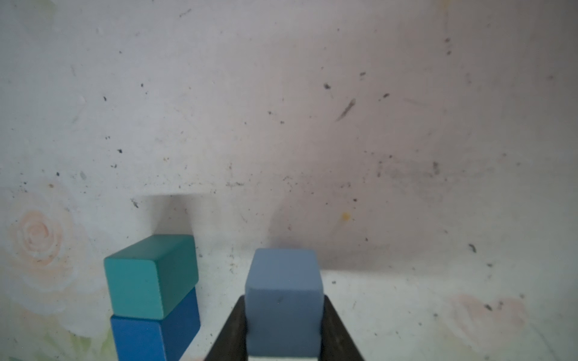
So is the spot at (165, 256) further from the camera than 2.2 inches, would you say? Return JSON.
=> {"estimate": true}
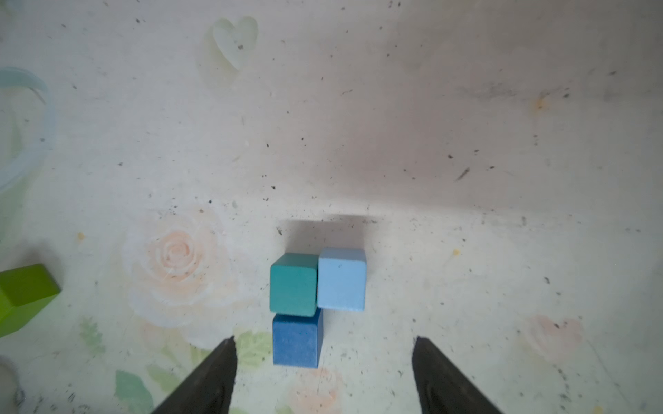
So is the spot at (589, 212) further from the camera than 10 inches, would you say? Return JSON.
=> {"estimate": false}
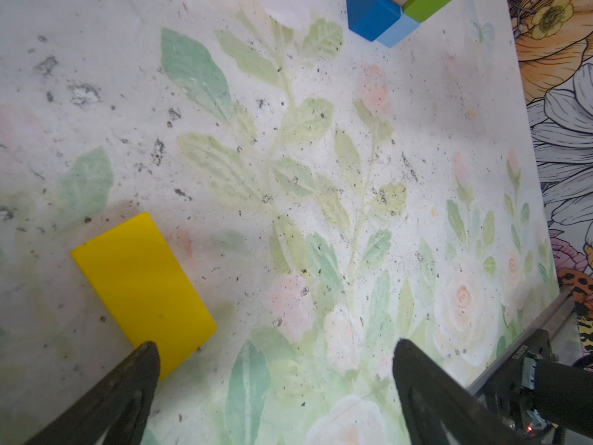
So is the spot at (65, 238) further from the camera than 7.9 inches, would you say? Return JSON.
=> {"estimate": false}
